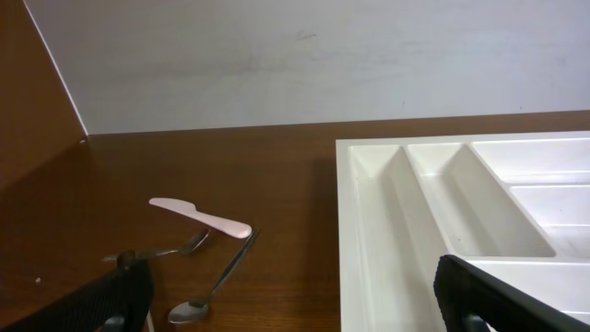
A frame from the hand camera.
Is the spot at pixel (182, 268) at less than 80 cm from the camera?
yes
Depth reading at the spot at pixel (262, 172)?
The camera is 47.3 cm from the spot at pixel (262, 172).
camera to the spot at pixel (516, 61) distance pls
It's about 52.7 cm away.
Of the spot at pixel (195, 165) and the spot at pixel (472, 222), which lies nearer to the camera?
The spot at pixel (472, 222), it seems.
Is the spot at pixel (377, 128) set back farther from the camera than the spot at pixel (52, 253)?
yes
Give the 3D distance separating the spot at pixel (377, 128) and the spot at pixel (262, 172).
I get 24.3 cm.
